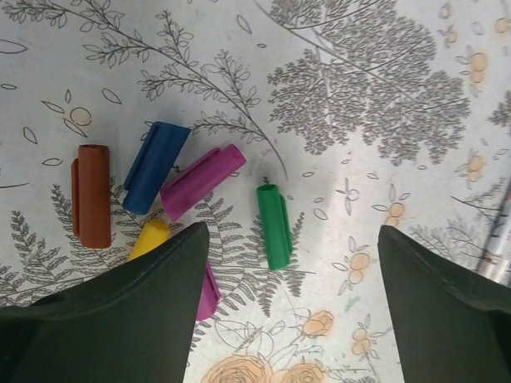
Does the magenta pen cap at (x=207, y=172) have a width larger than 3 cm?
Nope
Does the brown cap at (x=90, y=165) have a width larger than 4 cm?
Nope
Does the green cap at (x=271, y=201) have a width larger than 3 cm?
Nope
